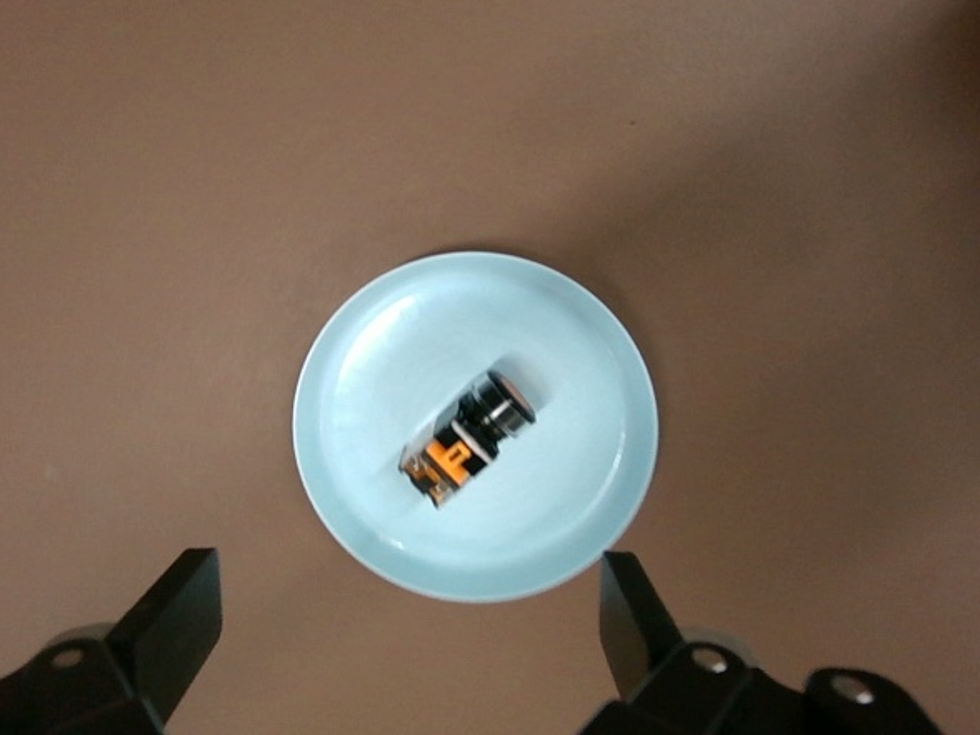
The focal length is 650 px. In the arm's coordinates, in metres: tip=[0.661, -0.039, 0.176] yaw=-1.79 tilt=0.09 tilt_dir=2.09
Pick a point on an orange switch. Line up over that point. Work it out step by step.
Orange switch: pixel (469, 437)
Where the gripper would land: (450, 427)
Error right in the image ≈ 0.009 m
Error up in the image ≈ -0.004 m
Image right, in the arm's axes = (cos(yaw), sin(yaw)) = (cos(-1.79), sin(-1.79)) = (-0.217, -0.976)
Image up, in the arm's axes = (-sin(yaw), cos(yaw)) = (0.976, -0.217)
Move = error right * image right + error up * image up = 0.009 * (-0.217, -0.976) + (-0.004) * (0.976, -0.217) = (-0.006, -0.008) m
Goal = tip + move = (0.661, -0.039) + (-0.006, -0.008) = (0.655, -0.047) m
Distance to move = sqrt((-0.006)^2 + (-0.008)^2) = 0.010 m
Already lined up (within 0.02 m)? 0.010 < 0.02, so yes
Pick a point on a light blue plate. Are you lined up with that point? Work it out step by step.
Light blue plate: pixel (382, 367)
Where the gripper would land: (450, 427)
Error right in the image ≈ -0.037 m
Error up in the image ≈ 0.024 m
Image right, in the arm's axes = (cos(yaw), sin(yaw)) = (cos(-1.79), sin(-1.79)) = (-0.217, -0.976)
Image up, in the arm's axes = (-sin(yaw), cos(yaw)) = (0.976, -0.217)
Move = error right * image right + error up * image up = -0.037 * (-0.217, -0.976) + 0.024 * (0.976, -0.217) = (0.031, 0.031) m
Goal = tip + move = (0.661, -0.039) + (0.031, 0.031) = (0.692, -0.008) m
Distance to move = sqrt(0.031^2 + 0.031^2) = 0.044 m
Lined up (within 0.02 m)? 0.044 >= 0.02, so no
